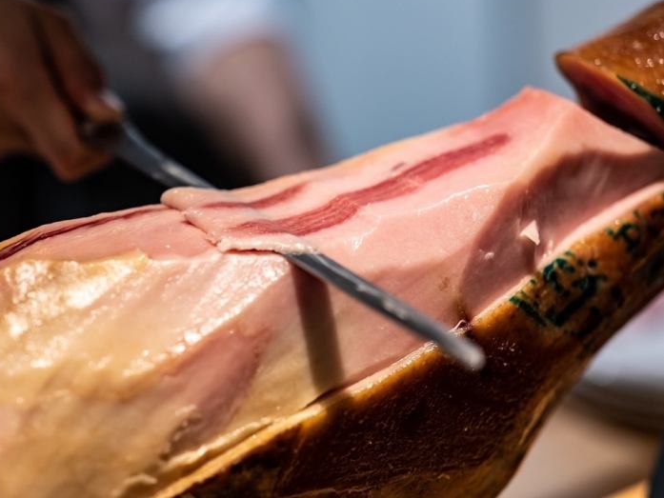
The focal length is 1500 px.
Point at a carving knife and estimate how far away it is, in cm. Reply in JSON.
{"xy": [311, 263], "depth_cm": 73.6}
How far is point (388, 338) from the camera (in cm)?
75.7
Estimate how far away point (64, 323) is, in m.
0.72
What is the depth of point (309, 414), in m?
0.73
